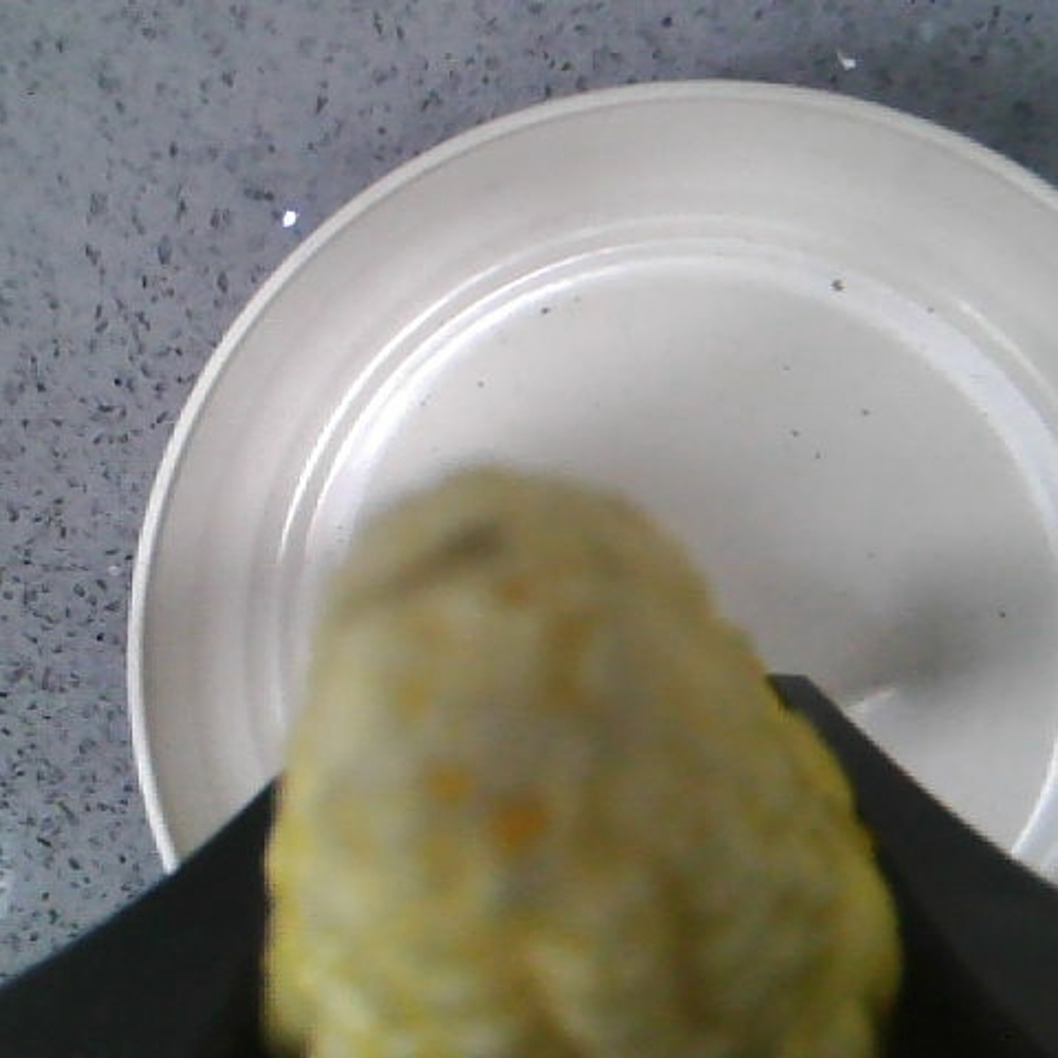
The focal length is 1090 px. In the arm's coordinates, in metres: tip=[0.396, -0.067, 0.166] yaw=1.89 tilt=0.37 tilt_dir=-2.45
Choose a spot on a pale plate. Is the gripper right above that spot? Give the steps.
Pale plate: at (955, 457)
Spot straight below the gripper: (578, 755)
Error right in the picture: about 0.059 m
Error up in the picture: about 0.033 m
Picture right, in the arm's axes = (cos(yaw), sin(yaw)) = (cos(1.89), sin(1.89)) = (-0.314, 0.949)
Picture up, in the arm's axes = (-sin(yaw), cos(yaw)) = (-0.949, -0.314)
Move = error right * picture right + error up * picture up = 0.059 * (-0.314, 0.949) + 0.033 * (-0.949, -0.314) = (-0.050, 0.046) m
New position = tip + move = (0.396, -0.067) + (-0.050, 0.046) = (0.346, -0.021) m
Distance to move = sqrt((-0.050)^2 + 0.046^2) = 0.068 m
Lined up (within 0.02 m)? 0.068 >= 0.02, so no
